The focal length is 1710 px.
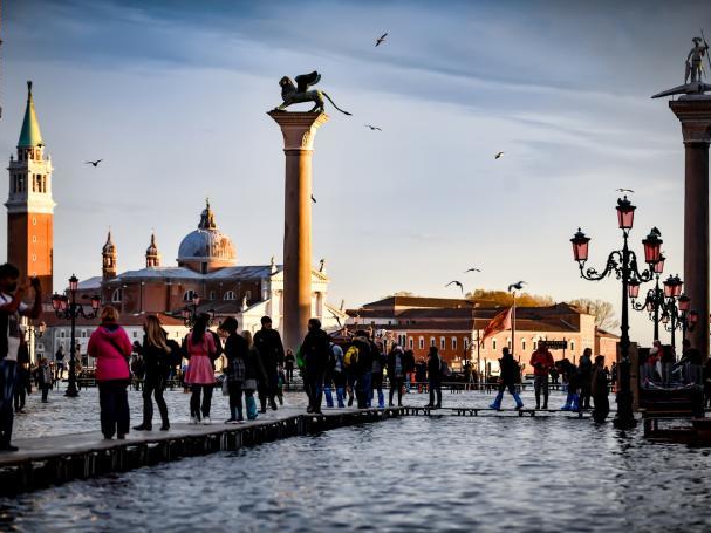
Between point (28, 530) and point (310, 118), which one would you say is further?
point (310, 118)

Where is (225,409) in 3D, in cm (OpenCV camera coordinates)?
(-265, 291, 3489)

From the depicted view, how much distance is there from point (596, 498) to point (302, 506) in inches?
97.7

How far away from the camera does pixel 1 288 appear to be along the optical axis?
49.5 feet

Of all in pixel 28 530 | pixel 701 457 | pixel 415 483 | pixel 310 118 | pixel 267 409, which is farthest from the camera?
pixel 310 118

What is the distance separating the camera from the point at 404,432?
82.7 ft

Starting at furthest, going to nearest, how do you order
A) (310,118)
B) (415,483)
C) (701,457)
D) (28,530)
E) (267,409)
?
(310,118) → (267,409) → (701,457) → (415,483) → (28,530)

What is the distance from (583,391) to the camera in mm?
34976

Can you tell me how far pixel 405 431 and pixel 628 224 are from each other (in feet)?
19.7

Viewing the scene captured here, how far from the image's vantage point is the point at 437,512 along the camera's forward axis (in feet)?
41.7

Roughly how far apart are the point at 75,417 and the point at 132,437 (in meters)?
12.1

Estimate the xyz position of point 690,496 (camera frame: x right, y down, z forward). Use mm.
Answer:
(2771, 1899, 14142)

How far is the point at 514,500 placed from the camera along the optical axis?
1368 centimetres

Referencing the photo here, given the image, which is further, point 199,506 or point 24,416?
point 24,416

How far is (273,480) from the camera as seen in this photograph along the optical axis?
15.6 m

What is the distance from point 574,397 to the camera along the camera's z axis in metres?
35.6

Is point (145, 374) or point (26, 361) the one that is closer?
point (145, 374)

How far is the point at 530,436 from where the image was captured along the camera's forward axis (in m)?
24.3

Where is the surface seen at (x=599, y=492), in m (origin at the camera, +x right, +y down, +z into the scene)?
(2.06, 1.91, 14.44)

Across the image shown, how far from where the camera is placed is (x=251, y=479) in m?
15.8

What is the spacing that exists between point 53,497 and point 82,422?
1414cm

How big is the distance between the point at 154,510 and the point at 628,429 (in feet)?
49.4

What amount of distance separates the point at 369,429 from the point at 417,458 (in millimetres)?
7621
